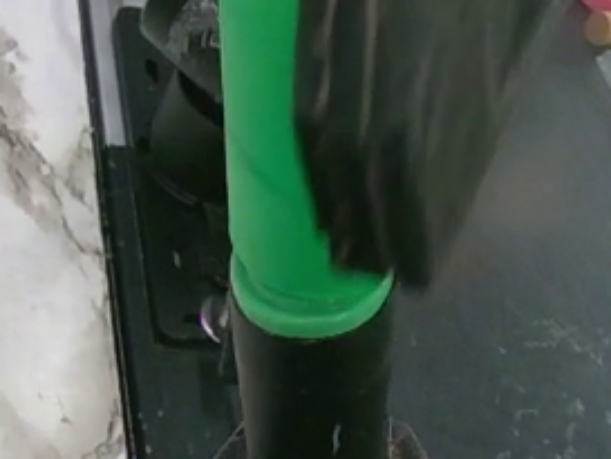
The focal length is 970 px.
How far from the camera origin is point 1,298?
42.2 cm

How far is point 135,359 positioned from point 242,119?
1.187ft

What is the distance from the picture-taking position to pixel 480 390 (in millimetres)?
496

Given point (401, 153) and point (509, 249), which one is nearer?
point (401, 153)

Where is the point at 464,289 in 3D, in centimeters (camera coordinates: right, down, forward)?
(8.9, 3.4, 53.1)

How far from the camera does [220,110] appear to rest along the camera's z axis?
0.435 meters

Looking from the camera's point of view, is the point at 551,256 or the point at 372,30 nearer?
the point at 372,30

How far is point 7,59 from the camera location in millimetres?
495

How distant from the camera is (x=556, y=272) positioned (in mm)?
570

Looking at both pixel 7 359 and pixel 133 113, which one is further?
pixel 133 113

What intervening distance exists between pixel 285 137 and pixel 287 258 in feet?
0.036

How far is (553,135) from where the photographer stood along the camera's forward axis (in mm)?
642

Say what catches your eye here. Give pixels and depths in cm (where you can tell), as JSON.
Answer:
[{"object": "black pen", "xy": [312, 422], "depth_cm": 9.4}, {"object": "green cap", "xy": [278, 108]}]

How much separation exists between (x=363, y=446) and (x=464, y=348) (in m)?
0.419

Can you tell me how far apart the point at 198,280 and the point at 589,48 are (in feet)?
1.318

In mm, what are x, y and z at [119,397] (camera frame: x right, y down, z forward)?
(-79, 73, 417)

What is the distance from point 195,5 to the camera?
15.07 inches

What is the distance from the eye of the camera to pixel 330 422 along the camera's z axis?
0.309ft
